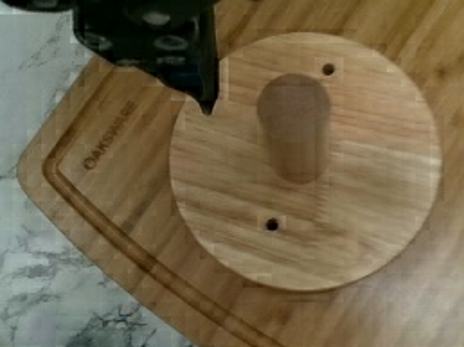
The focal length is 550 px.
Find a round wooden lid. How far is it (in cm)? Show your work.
Location: (306, 236)
Endpoints: (221, 260), (392, 64)
Size in the image = √((392 - 221)² + (260 - 64)²) = 260 px
Real size ≈ 13.9 cm
Depth = focal length · real size / size in the image = 550 · 13.9 / 260 = 29.4 cm
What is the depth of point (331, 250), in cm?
28.0
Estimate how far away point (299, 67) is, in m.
0.30
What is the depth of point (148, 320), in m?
0.33
